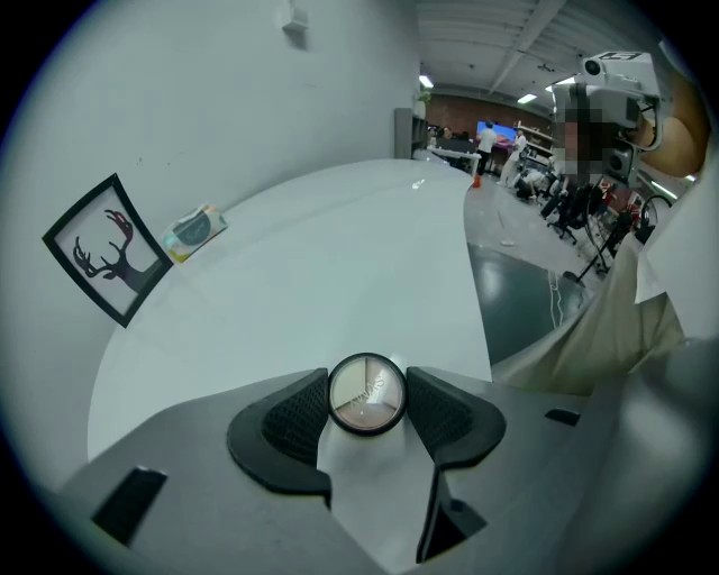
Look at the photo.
Checking: how far is pixel column 256, row 207 from my camera right now, in inches? Reply in plain English.
Answer:
13.3 inches.
Compute the depth of the small round makeup compact at column 367, row 394 in camera coordinates. I need it in inches. Reply in plain English.
Answer:
Its depth is about 3.6 inches.
pixel column 317, row 145 vs pixel column 235, row 385, which is further away
Reply in plain English.
Answer:
pixel column 317, row 145
whats closer to the camera pixel column 378, row 166 or pixel column 379, row 400
Reply in plain English.
Answer:
Pixel column 379, row 400, it seems.
Depth-wise, pixel column 333, row 297 or pixel column 320, row 189: which comes first? Reply in plain English.
Answer:
That would be pixel column 333, row 297.
